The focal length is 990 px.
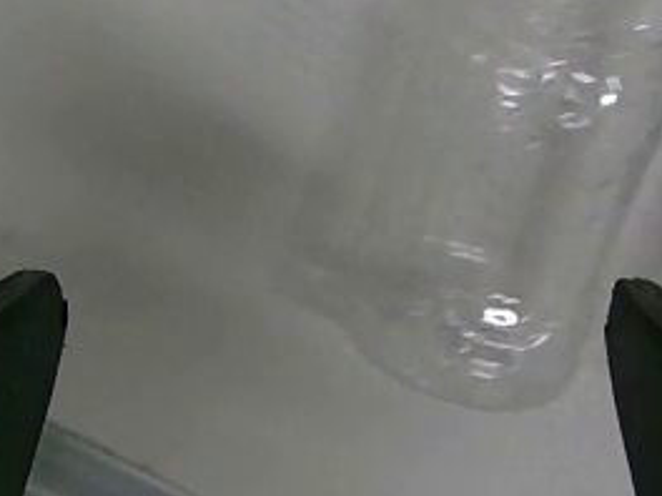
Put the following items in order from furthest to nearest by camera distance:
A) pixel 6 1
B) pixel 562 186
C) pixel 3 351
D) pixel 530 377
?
pixel 530 377
pixel 562 186
pixel 6 1
pixel 3 351

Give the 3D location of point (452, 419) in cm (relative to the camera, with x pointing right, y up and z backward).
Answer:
(3.8, -5.3, -31.0)

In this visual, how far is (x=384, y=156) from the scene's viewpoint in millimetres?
274

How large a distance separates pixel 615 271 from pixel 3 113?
179 mm

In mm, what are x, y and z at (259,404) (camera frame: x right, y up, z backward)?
(-22, -47, -306)

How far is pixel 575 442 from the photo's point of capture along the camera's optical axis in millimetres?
314

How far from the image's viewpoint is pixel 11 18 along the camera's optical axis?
25.6 cm

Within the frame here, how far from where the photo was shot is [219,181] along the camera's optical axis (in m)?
0.276

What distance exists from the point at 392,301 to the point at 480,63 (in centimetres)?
7.5

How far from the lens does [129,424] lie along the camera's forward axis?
0.308 meters

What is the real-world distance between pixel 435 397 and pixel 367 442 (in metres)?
0.026

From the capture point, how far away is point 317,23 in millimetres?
258

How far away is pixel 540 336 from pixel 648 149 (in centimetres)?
6.5

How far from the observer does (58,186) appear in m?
0.275

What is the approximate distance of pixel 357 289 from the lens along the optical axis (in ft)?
0.952

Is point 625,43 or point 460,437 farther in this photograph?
point 460,437

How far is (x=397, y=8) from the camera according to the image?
0.843 feet

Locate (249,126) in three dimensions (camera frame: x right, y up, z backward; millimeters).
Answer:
(-22, 34, -270)

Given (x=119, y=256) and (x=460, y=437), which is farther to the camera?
(x=460, y=437)

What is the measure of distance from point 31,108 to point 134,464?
0.383ft

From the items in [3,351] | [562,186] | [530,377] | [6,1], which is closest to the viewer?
[3,351]

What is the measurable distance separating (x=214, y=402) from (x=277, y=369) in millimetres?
22

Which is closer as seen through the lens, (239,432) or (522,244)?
(522,244)
